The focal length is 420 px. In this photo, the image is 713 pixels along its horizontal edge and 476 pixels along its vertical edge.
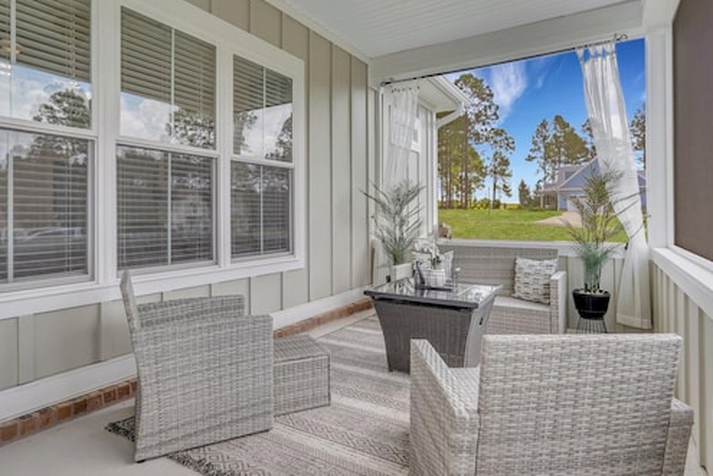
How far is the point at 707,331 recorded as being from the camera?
1.95 meters

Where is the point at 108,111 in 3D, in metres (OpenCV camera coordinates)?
(-1.61, -0.82, 2.68)

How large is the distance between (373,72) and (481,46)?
140 centimetres

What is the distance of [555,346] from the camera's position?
123cm

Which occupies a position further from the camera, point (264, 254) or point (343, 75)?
point (343, 75)

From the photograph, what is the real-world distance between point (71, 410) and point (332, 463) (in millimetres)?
1625

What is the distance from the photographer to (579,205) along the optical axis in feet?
13.9

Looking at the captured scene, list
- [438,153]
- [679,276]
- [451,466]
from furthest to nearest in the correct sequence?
[438,153] > [679,276] > [451,466]

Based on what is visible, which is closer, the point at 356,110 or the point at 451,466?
the point at 451,466

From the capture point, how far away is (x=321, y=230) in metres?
4.69

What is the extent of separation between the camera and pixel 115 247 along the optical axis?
2770 millimetres

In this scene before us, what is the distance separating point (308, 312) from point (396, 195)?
1937mm

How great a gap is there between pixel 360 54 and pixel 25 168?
3.98 metres

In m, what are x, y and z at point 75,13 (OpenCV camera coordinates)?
(-1.73, -1.38, 2.51)

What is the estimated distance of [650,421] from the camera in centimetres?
131

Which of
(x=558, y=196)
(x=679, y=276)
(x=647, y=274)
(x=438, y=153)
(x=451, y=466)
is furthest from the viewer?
(x=438, y=153)

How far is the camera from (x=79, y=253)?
8.66 feet

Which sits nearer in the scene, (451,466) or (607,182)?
(451,466)

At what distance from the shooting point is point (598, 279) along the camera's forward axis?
13.8ft

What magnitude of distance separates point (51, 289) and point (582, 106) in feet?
17.3

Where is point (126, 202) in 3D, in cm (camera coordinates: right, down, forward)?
(-158, -25, 286)

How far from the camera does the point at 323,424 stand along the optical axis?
2428mm

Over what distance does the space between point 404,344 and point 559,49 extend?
11.4 feet
